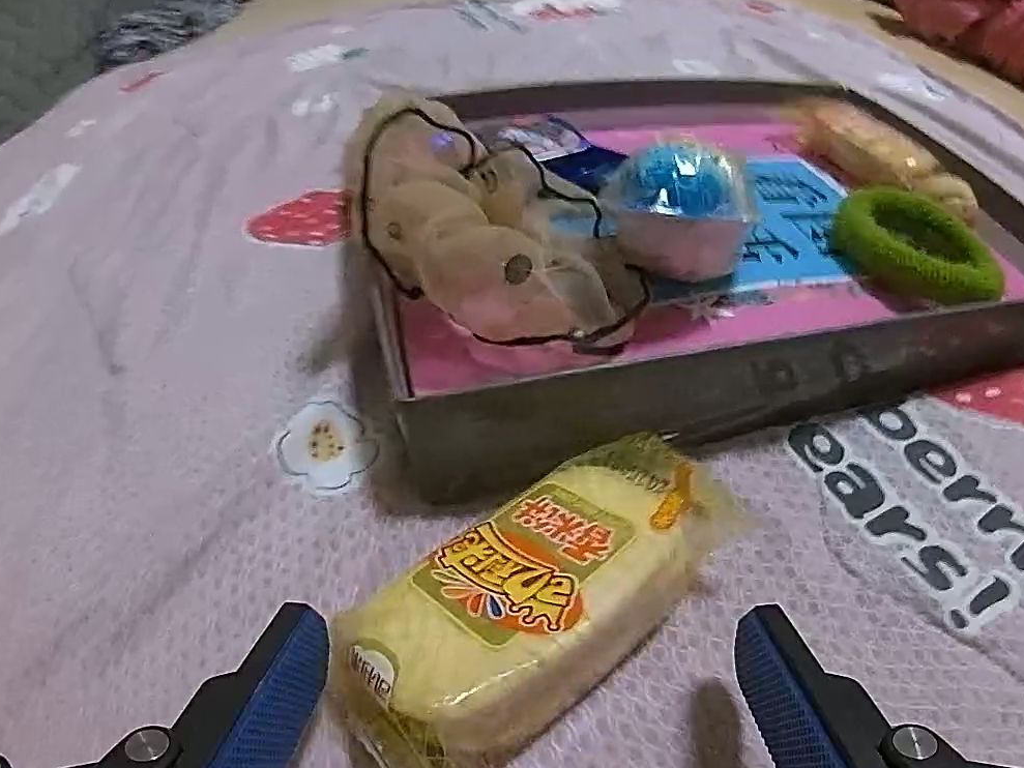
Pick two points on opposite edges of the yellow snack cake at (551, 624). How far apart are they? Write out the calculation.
Real span ≈ 4.1 cm
Edges: (479, 522), (594, 685)
Span in the image = √((594 − 479)² + (685 − 522)²) = 199 px
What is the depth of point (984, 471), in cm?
16.6
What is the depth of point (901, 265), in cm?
21.4
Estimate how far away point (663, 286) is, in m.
0.22
